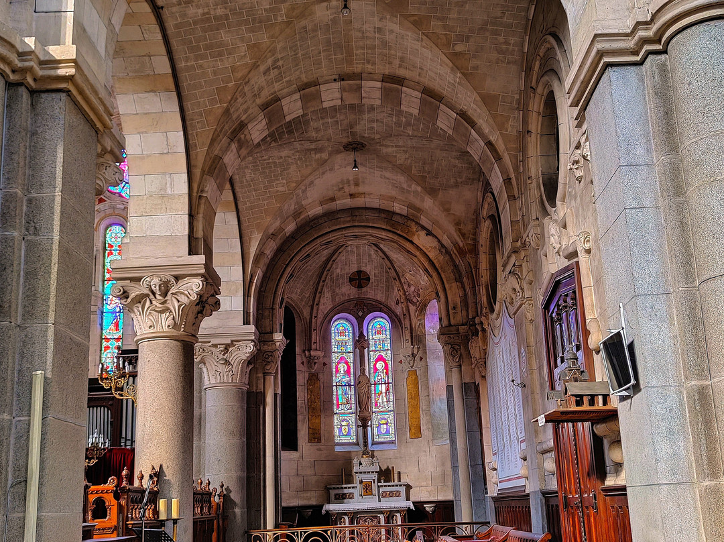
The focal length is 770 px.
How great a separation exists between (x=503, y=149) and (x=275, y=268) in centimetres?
662

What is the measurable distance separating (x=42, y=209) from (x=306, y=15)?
5679 millimetres

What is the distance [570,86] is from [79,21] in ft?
10.8

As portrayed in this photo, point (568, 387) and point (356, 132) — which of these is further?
point (356, 132)

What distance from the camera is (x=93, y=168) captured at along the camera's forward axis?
5270 millimetres

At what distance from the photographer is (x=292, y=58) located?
32.9 ft

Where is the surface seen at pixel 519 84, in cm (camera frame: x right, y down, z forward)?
(198, -234, 965)

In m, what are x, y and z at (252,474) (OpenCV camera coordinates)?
(-1.99, 3.70, 13.95)

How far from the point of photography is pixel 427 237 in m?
15.6

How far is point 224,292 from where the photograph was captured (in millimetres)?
13430

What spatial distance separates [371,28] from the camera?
32.7 feet

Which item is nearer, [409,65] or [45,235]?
[45,235]

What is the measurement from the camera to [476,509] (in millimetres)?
14305

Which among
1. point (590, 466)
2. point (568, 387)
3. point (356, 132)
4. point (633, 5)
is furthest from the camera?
point (356, 132)

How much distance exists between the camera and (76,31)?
508 cm

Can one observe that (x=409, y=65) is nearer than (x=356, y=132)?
Yes

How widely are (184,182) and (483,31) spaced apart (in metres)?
4.10

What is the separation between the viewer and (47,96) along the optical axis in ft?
15.8

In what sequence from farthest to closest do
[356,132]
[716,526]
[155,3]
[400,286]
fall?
1. [400,286]
2. [356,132]
3. [155,3]
4. [716,526]

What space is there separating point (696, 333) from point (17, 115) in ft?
13.6

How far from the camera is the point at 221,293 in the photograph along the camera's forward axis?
528 inches

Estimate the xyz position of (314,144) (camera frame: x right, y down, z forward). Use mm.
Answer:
(-836, -2203, 13375)

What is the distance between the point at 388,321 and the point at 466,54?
1277 cm
